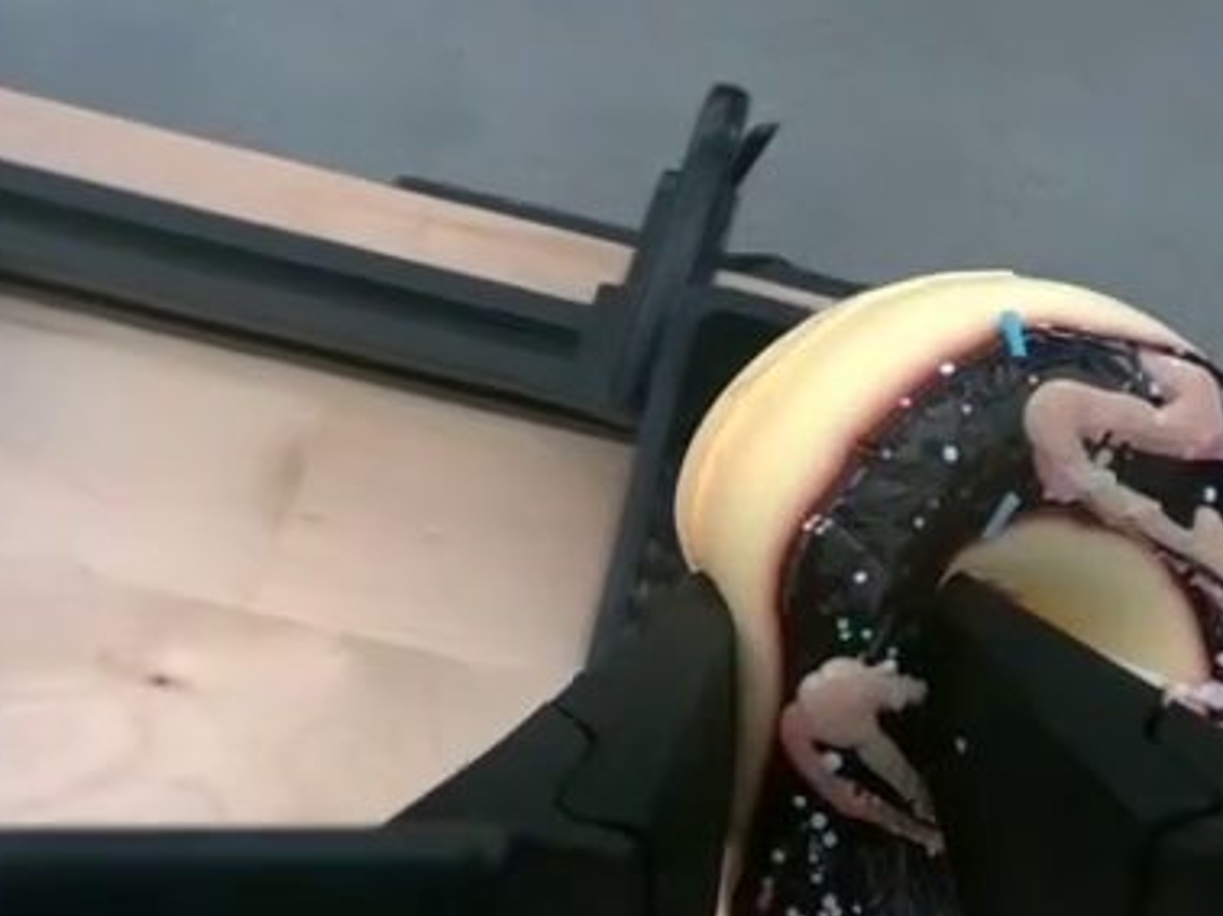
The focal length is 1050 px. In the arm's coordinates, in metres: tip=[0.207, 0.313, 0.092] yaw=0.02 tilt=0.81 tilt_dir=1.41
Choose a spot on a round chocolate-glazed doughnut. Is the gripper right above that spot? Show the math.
Round chocolate-glazed doughnut: pixel (981, 425)
Where the gripper would land: (831, 614)
Error right in the picture ≈ 0.008 m
Error up in the picture ≈ 0.011 m
Picture right, in the arm's axes = (cos(yaw), sin(yaw)) = (cos(0.02), sin(0.02)) = (1.000, 0.020)
Picture up, in the arm's axes = (-sin(yaw), cos(yaw)) = (-0.020, 1.000)
Move = error right × picture right + error up × picture up = 0.008 × (1.000, 0.020) + 0.011 × (-0.020, 1.000) = (0.008, 0.011) m
Target = tip + move = (0.207, 0.313) + (0.008, 0.011) = (0.215, 0.324) m
Distance to move = √(0.008² + 0.011²) = 0.014 m
Lined up (within 0.02 m)? 0.014 < 0.02, so yes
